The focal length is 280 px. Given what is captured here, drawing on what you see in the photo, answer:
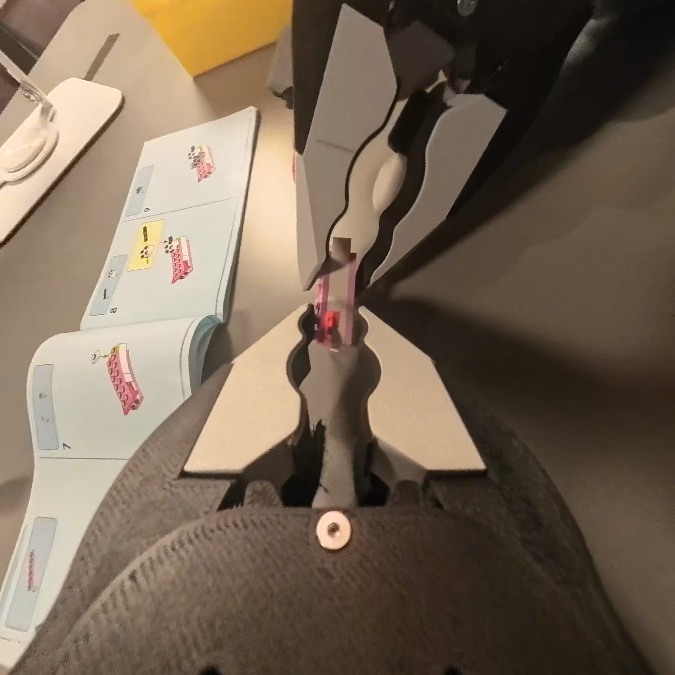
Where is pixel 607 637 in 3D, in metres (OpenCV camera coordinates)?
(0.040, 0.044, 0.042)

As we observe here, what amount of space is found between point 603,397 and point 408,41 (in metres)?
0.160

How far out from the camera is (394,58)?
0.362 ft

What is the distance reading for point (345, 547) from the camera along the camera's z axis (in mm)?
49

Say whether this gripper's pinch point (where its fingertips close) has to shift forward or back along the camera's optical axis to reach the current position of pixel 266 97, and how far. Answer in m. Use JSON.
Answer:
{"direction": "forward", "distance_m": 0.094}

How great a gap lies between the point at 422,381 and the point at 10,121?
0.637 meters

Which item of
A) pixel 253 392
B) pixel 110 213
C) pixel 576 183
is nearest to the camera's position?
pixel 253 392

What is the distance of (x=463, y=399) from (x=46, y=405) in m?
0.240

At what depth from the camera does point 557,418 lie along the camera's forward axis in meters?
0.122

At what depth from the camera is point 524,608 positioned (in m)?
0.042

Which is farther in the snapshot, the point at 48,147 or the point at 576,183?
the point at 48,147

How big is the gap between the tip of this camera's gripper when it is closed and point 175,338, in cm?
9.3

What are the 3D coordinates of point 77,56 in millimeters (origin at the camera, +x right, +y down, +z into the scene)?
(-360, -389, 393)

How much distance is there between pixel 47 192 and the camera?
0.300m

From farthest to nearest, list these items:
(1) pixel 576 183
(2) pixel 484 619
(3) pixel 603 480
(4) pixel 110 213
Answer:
(4) pixel 110 213
(1) pixel 576 183
(3) pixel 603 480
(2) pixel 484 619

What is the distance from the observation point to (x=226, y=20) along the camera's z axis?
0.249 m

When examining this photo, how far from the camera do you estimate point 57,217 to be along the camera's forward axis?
0.279 m

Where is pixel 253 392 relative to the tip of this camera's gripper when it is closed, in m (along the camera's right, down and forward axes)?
(-0.025, 0.031, -0.068)

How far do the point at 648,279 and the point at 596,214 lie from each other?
0.040 meters

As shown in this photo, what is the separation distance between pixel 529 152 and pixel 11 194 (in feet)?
1.625

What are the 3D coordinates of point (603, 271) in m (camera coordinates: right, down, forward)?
(0.126, -0.031, 0.134)

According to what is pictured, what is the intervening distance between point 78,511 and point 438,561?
22.2 centimetres

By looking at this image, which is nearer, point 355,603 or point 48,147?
point 355,603

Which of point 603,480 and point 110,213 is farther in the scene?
point 110,213

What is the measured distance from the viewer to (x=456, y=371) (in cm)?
13.8

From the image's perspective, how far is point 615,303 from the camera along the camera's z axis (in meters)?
0.129

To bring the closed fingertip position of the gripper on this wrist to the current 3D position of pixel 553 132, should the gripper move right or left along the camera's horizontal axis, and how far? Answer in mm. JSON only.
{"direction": "right", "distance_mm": 124}
